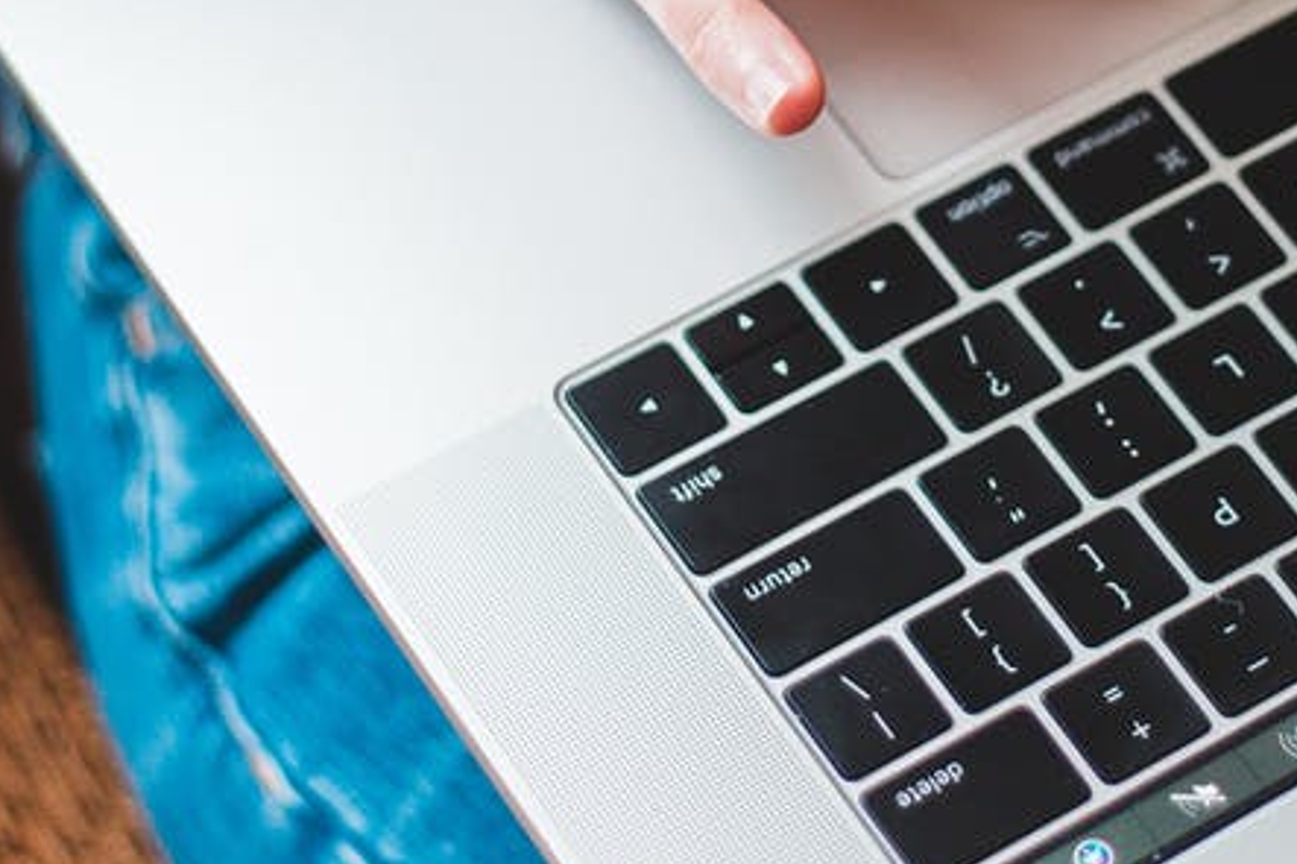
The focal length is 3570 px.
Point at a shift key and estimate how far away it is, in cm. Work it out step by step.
Position in the image: (791, 467)
Edges: (660, 531), (920, 399)
Apparent size = √((920 − 660)² + (531 − 399)²) = 292 px
True size ≈ 4.4 cm
Distance = focal length × true size / apparent size = 3570 × 4.4 / 292 = 53.8 cm
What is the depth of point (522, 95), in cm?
56.8
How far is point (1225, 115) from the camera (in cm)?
56.4
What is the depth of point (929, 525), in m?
0.533
